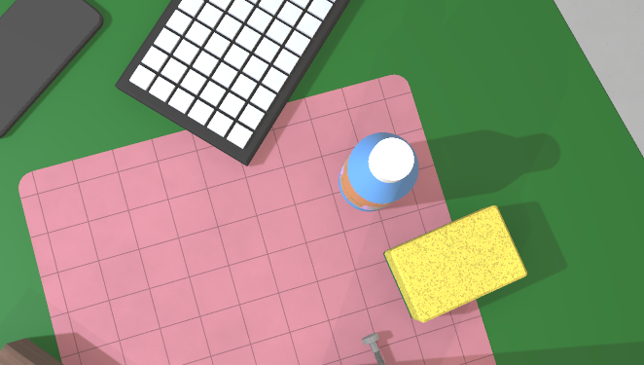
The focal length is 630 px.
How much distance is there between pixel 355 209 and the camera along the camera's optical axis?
0.546m

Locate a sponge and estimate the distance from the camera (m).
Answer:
[454,264], 0.507 m

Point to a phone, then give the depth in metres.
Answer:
(19, 55), 0.535 metres

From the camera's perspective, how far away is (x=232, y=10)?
54.4 cm

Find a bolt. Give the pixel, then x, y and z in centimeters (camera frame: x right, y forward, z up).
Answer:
[374,346], at (4.3, 52.1, -13.7)

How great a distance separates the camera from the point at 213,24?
541 mm

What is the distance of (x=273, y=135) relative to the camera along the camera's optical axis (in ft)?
1.802

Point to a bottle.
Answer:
(378, 171)

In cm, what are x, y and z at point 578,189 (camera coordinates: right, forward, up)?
(22.9, 56.3, -0.6)

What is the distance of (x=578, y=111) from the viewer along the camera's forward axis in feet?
1.879

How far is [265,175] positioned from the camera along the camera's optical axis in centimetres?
54.4

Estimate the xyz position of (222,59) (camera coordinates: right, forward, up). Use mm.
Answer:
(-85, 541, 105)

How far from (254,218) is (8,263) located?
20.6 cm

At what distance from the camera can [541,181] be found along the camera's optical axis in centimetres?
56.2

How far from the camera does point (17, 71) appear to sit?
533 millimetres

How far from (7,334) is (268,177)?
9.83 inches

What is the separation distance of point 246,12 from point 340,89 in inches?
4.11

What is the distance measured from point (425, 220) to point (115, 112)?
11.17 inches
